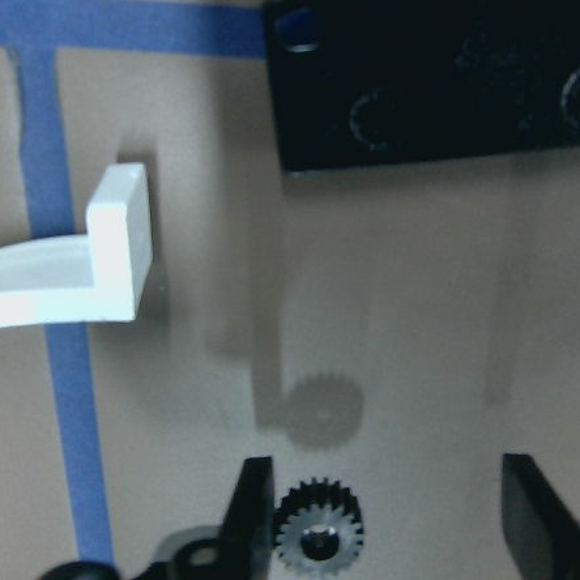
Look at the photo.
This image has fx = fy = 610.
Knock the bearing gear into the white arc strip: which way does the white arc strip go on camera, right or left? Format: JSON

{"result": "left"}

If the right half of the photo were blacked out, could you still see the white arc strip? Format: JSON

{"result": "yes"}

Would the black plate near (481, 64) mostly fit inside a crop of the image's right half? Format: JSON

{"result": "yes"}

